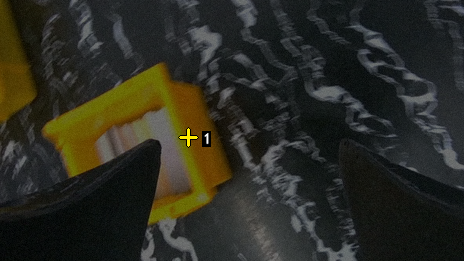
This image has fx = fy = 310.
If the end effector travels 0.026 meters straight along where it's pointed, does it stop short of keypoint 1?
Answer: yep
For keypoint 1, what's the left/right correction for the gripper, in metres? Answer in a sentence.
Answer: My estimate is 0.050 meters to the left.
